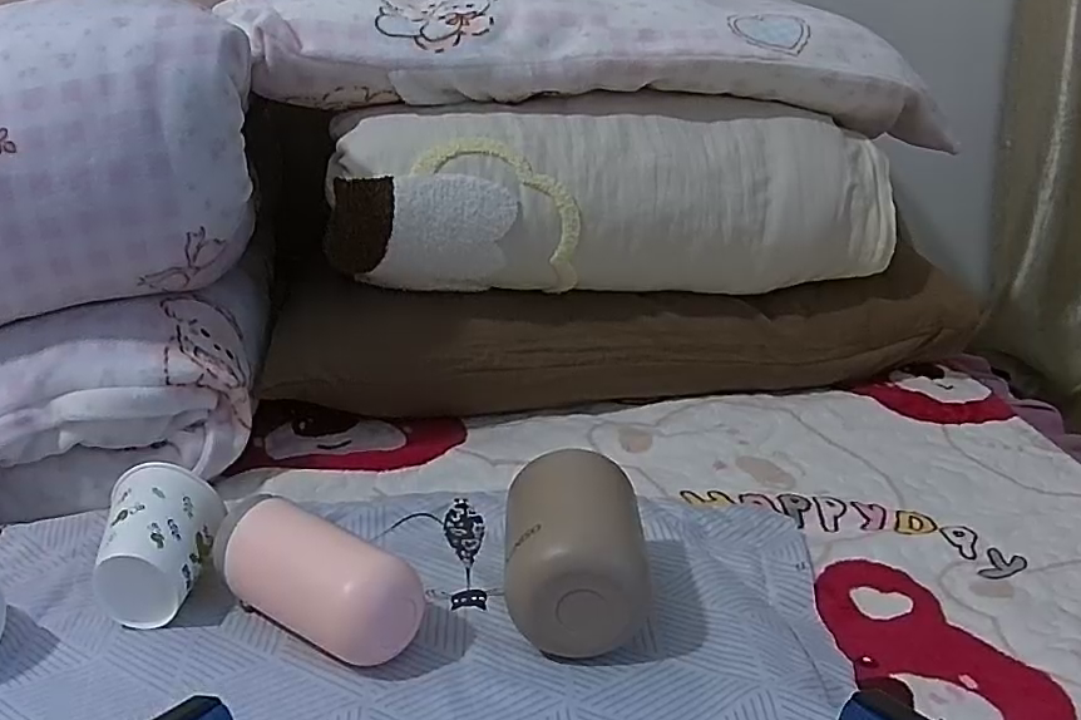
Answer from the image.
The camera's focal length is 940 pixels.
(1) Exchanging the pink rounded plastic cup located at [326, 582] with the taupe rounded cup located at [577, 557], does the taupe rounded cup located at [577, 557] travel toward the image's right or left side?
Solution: left
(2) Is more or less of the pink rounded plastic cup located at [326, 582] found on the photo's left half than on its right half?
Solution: more
